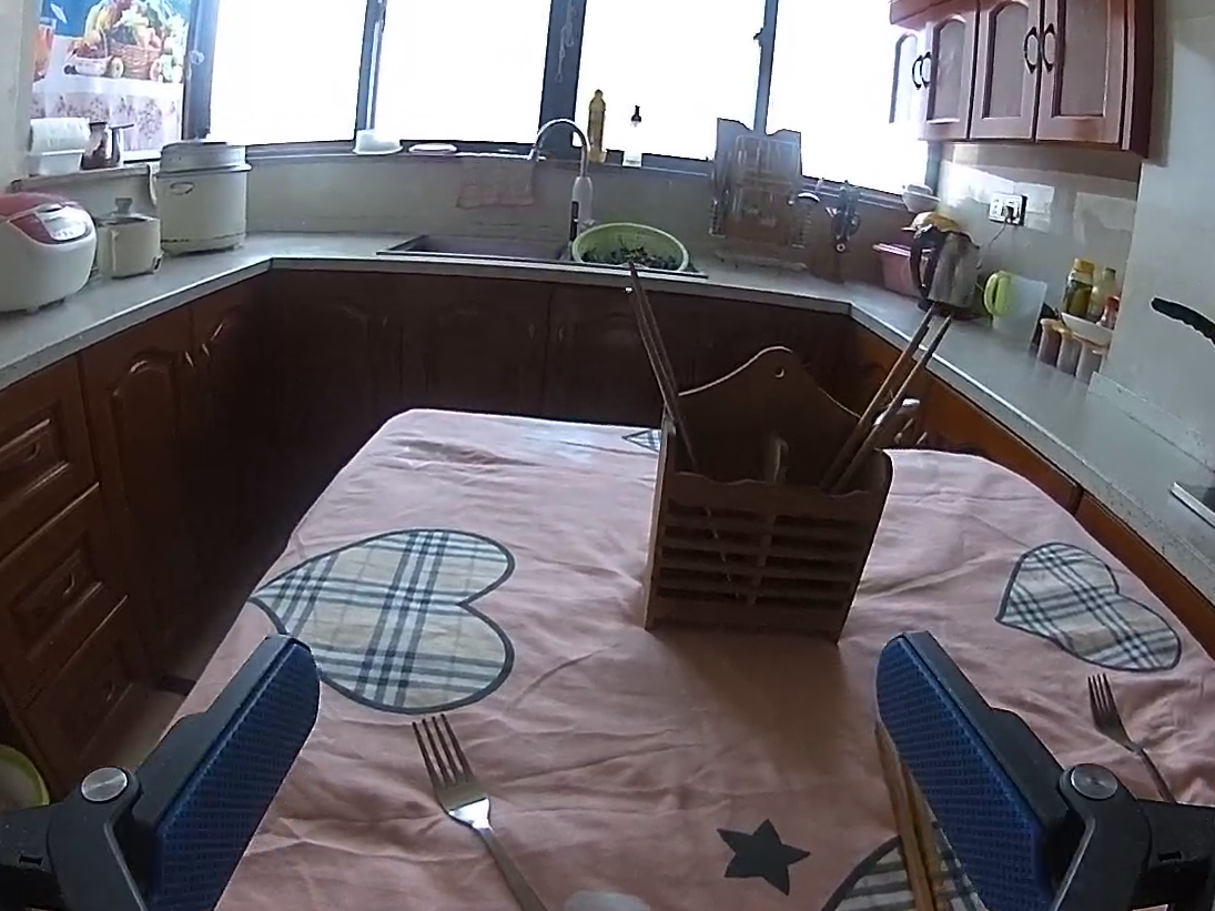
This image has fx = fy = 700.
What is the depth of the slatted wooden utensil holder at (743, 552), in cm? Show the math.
Real size ≈ 20.3 cm
Opposite edges: (758, 629), (786, 350)
Size in pixels = √((786 − 758)² + (629 − 350)²) = 280 px
Distance = focal length × real size ÷ size in pixels = 700 × 20.3 ÷ 280 = 50.8 cm
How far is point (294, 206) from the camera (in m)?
1.957
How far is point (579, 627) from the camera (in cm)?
47.5
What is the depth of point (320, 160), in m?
1.907
